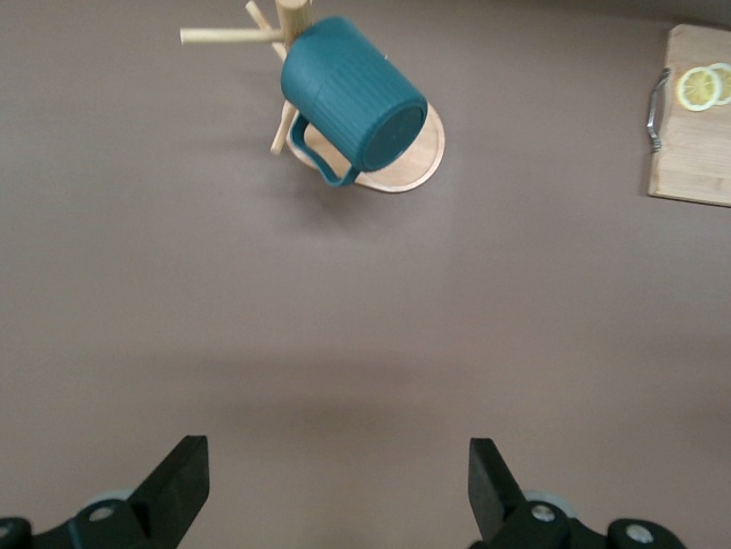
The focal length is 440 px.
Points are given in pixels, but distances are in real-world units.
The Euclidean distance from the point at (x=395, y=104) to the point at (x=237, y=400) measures 17.7 inches.
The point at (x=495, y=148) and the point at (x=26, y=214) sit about 24.4 inches from each other.
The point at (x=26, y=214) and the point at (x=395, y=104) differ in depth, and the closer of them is the point at (x=395, y=104).
